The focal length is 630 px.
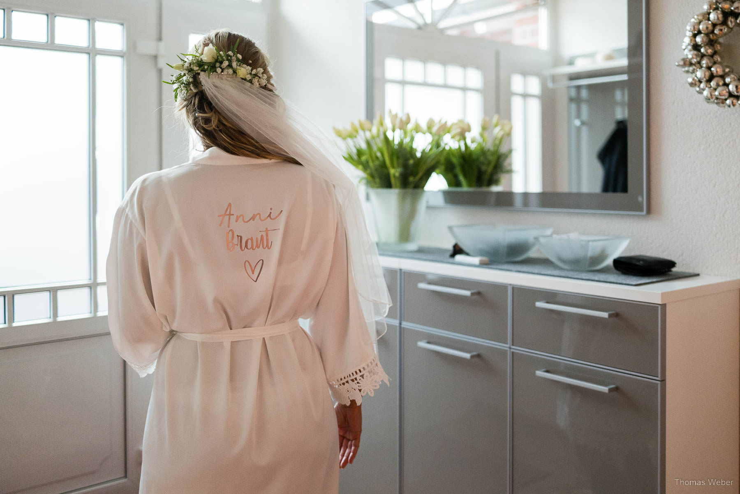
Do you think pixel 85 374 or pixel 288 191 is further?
pixel 85 374

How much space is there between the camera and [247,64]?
138 cm

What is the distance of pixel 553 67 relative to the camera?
213 centimetres

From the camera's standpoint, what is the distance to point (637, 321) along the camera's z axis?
1.54m

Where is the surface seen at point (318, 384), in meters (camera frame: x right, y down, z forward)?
(-0.12, 0.32, 1.44)

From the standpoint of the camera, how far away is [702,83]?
5.60 feet

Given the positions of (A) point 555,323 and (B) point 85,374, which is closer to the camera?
(A) point 555,323

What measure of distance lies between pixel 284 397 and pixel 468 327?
76cm

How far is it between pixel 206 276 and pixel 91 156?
141 cm

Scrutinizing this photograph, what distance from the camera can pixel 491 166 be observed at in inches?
91.6

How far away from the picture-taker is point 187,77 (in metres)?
1.38

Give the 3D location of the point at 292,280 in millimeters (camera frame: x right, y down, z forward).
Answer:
(-169, 74, 1375)

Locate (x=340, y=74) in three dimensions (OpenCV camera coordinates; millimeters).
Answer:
(-135, -794, 2896)

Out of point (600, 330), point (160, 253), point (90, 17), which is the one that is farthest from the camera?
point (90, 17)

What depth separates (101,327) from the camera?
98.5 inches

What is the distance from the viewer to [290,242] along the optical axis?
136 cm

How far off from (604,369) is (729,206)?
0.60 meters

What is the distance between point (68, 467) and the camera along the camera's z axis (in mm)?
2467

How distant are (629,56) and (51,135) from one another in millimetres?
2019

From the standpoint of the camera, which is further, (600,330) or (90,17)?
(90,17)

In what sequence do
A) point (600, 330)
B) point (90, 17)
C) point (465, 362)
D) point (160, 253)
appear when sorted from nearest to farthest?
point (160, 253) → point (600, 330) → point (465, 362) → point (90, 17)

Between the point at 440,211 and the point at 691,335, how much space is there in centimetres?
116

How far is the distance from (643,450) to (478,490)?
0.58 metres
